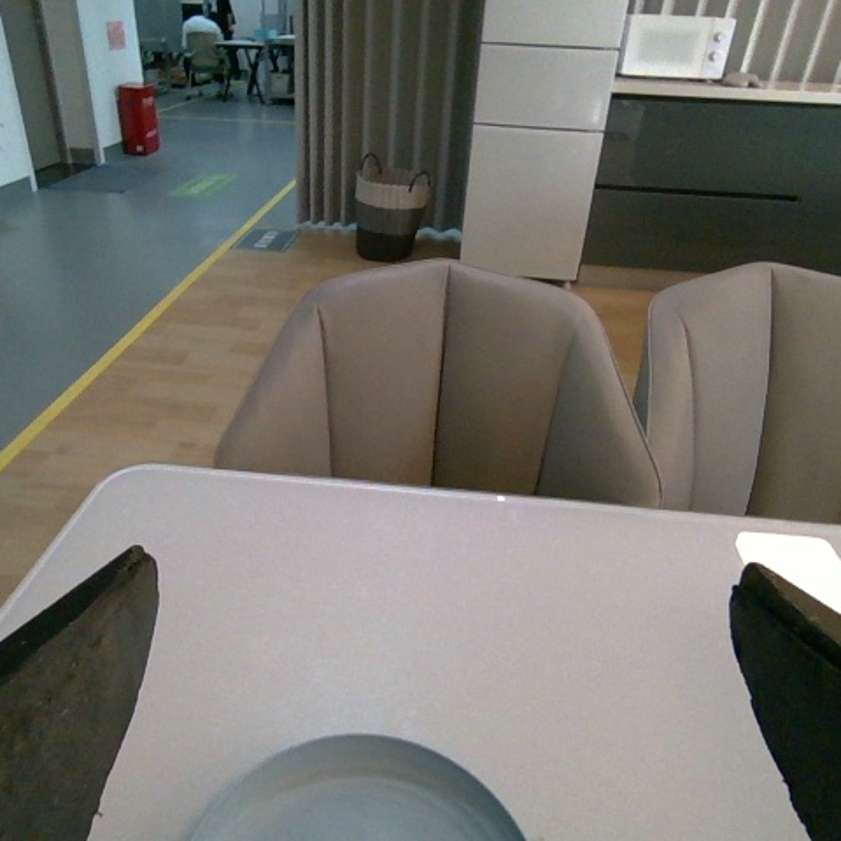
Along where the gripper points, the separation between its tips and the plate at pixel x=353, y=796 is 18.1 cm.
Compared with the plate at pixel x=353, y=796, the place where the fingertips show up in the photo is higher.
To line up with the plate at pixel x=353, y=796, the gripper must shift left.
